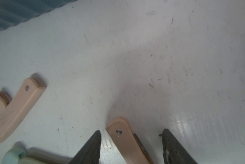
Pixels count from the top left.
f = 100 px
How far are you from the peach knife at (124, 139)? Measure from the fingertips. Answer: 4 millimeters.
